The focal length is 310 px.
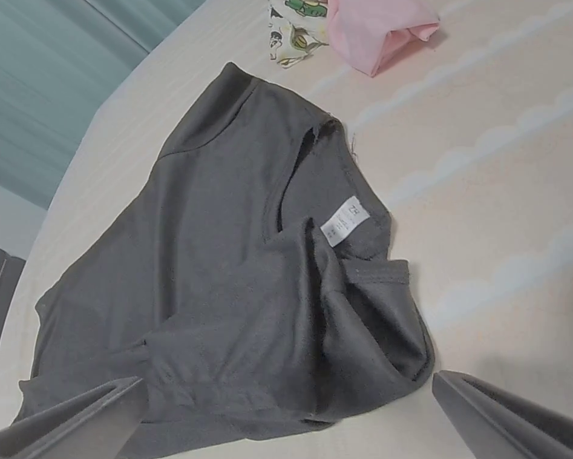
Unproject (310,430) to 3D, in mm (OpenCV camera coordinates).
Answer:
(12, 103, 144)

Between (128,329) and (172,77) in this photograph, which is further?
(172,77)

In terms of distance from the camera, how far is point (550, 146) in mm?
136

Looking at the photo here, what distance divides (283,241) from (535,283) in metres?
0.143

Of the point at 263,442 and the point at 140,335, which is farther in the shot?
the point at 140,335

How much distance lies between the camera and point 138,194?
39.0cm

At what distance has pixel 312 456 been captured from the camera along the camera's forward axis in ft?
0.462

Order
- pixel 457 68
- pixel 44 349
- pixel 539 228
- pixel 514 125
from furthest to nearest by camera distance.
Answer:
pixel 44 349 > pixel 457 68 > pixel 514 125 > pixel 539 228

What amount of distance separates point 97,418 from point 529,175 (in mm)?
204

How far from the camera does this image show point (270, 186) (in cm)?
24.8

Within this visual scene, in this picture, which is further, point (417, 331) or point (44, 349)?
point (44, 349)

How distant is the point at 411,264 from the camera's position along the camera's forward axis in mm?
159

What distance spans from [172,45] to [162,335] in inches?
39.61

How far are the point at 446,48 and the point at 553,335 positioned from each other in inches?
8.42

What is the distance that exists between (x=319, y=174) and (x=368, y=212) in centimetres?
5.6

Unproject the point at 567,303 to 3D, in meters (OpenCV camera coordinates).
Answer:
(0.121, 0.032, 0.105)

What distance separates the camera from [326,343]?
0.152m

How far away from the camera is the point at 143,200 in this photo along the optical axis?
14.67 inches

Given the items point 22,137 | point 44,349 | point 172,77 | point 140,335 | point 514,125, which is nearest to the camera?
point 514,125

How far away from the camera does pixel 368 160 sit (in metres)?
0.207

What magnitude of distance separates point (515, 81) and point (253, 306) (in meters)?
0.225

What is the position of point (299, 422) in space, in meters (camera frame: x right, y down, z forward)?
(0.007, 0.098, 0.144)

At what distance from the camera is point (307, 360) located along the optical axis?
0.495 feet
